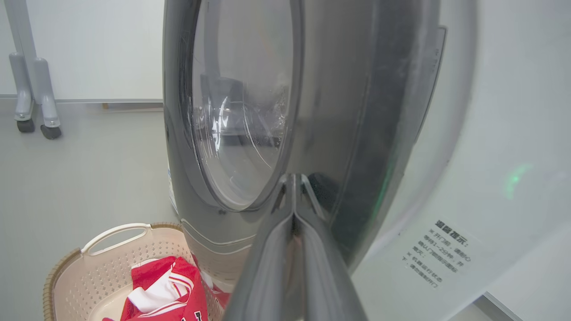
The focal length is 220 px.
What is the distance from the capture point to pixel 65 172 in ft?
2.113

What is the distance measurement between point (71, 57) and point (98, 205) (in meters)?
0.585

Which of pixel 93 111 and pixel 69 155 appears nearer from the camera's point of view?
pixel 69 155

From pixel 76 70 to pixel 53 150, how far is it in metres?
0.305

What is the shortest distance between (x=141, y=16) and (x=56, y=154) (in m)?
0.582

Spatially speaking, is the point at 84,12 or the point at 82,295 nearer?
the point at 82,295

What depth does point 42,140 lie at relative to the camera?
727mm

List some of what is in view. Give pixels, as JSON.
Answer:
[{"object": "washing machine door", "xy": [338, 112]}]

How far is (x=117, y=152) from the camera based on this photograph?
79.5cm

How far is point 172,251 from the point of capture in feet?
1.458

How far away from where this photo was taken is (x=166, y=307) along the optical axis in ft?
1.202

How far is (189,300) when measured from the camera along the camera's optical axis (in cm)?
36.6

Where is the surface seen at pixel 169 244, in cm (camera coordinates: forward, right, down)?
(43.7, -23.0, 13.1)

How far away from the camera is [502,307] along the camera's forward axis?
0.625 metres

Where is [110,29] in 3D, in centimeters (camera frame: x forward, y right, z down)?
(76.3, -63.4, -54.7)

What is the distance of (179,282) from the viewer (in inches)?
16.38

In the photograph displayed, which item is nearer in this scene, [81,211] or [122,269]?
[122,269]

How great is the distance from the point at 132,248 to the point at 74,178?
44.6 cm
